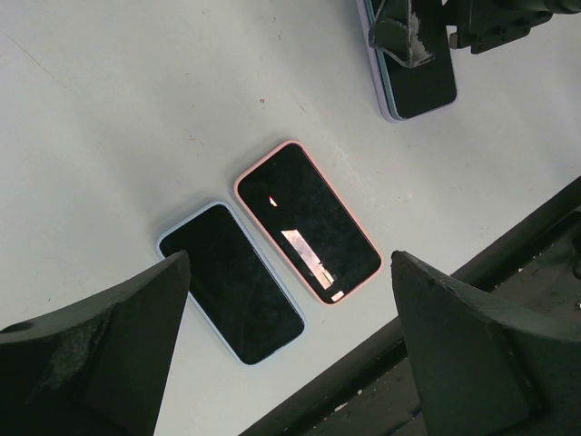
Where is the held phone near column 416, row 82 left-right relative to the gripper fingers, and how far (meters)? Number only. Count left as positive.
-0.112
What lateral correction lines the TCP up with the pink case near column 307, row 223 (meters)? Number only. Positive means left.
-0.015
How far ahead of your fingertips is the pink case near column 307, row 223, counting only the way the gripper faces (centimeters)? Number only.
12.2
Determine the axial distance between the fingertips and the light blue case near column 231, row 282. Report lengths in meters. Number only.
0.080
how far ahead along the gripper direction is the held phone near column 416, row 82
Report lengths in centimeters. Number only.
21.3
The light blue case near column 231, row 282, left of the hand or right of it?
left
